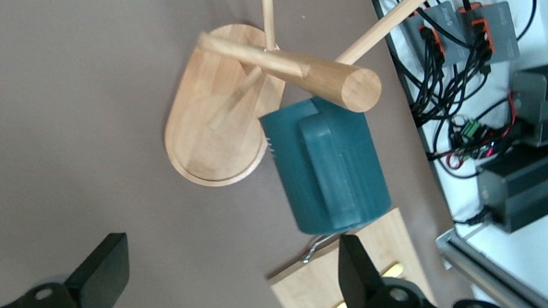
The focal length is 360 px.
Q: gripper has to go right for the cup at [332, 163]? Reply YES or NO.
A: YES
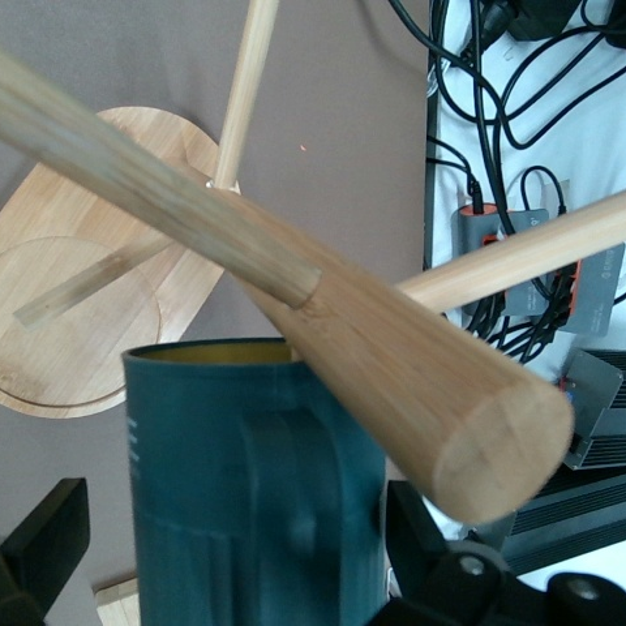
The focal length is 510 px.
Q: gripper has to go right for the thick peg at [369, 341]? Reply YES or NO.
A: YES
